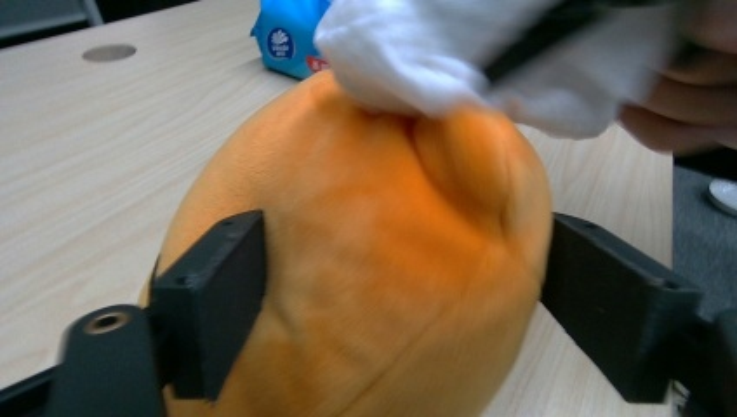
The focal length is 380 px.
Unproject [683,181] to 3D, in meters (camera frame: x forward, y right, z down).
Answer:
(1.319, 1.112, -0.097)

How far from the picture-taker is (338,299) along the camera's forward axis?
7.9 centimetres

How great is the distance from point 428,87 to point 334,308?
5.0 cm

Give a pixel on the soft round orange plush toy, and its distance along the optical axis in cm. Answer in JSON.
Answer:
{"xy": [365, 261], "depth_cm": 8.1}

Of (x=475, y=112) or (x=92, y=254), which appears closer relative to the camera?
(x=475, y=112)

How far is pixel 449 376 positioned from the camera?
9.0cm

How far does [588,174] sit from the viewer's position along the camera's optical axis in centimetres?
27.3

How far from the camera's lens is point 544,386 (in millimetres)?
160

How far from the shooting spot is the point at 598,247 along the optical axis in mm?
76

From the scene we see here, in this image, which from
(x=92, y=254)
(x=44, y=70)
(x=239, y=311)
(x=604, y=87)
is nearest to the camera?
(x=239, y=311)

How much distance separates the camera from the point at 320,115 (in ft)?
0.293

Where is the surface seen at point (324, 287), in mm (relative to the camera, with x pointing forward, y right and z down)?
(81, -10, 17)

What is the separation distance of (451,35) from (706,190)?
1.627 meters

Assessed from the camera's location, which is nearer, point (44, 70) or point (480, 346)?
point (480, 346)

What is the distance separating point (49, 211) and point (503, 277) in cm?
26.0

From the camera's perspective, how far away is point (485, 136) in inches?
3.25

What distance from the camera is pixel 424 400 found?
0.297 feet
